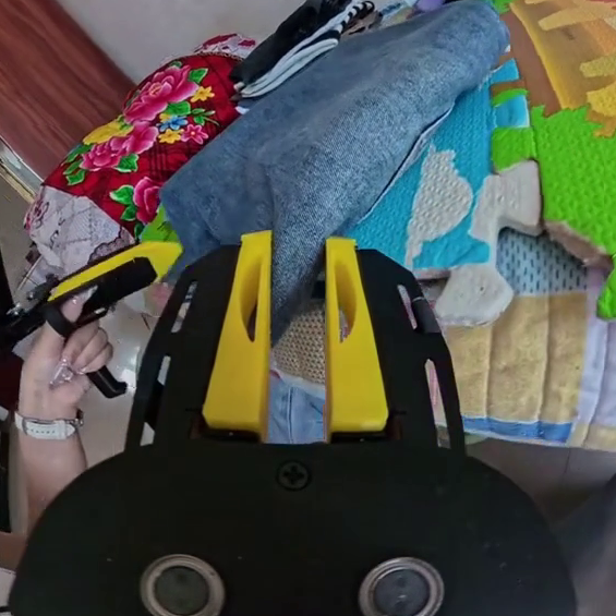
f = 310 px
Query: What's the straight distance from pixel (167, 454) over to pixel (347, 434) (cm)? Number only.
Result: 3.8
Query: Check: pixel (288, 490) nearer than 10 cm to camera? Write 1 for yes and 0 for no.
Result: 1
Query: Looking at this photo, what's the depth of pixel (188, 471) (cm)? Number only.
Result: 5.1
Query: Give the depth of pixel (386, 394) relative to the camera. In cm, please. Number only.
Result: 7.3
Query: How far do you reckon pixel (188, 479) is from pixel (204, 487) (cm)? Number only.
Result: 0.3
Query: Estimate the camera's range to pixel (204, 487). In cm, please. Number only.
Result: 5.0
Query: please estimate depth for pixel (347, 434)
In cm, please. Number only.
Result: 6.8
